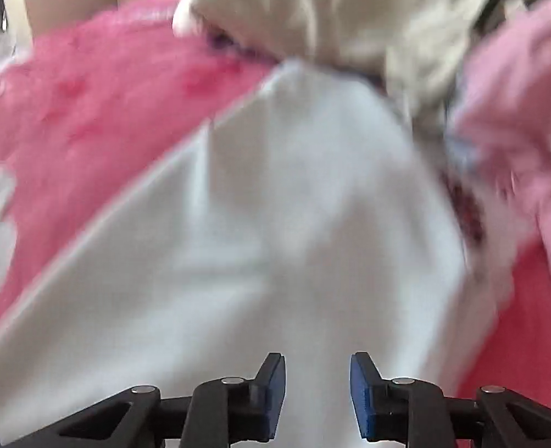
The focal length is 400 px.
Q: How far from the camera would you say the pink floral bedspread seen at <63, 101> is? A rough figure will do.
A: The depth is 0.50 metres.
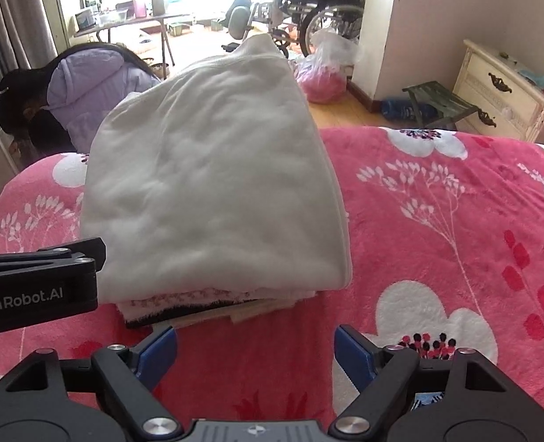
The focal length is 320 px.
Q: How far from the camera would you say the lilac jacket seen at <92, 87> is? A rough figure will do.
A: The depth is 0.71 metres.
